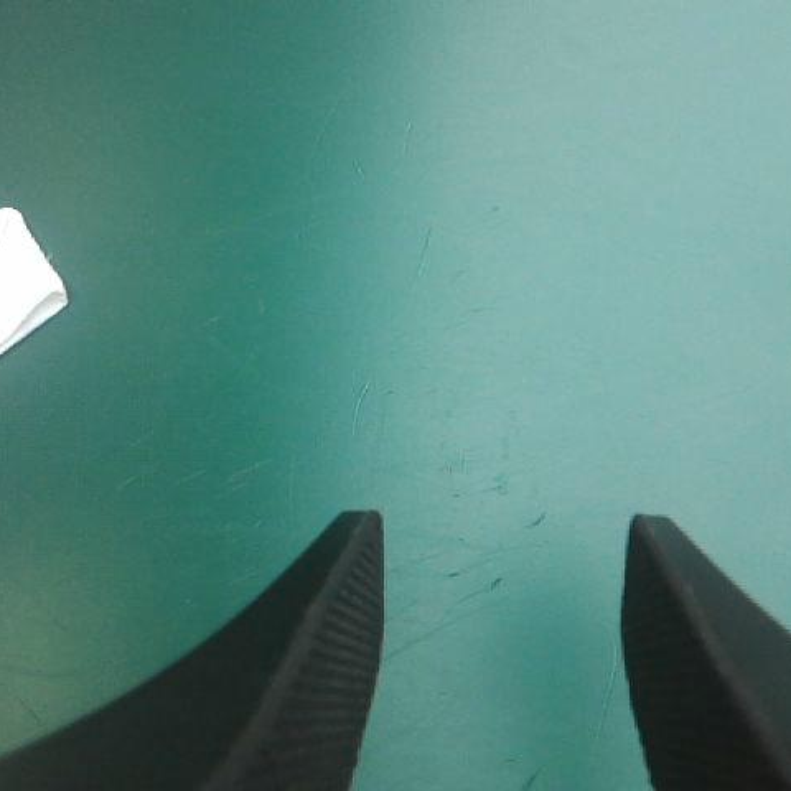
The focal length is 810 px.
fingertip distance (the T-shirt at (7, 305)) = 37 cm
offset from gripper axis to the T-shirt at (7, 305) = left by 24 cm and down by 5 cm
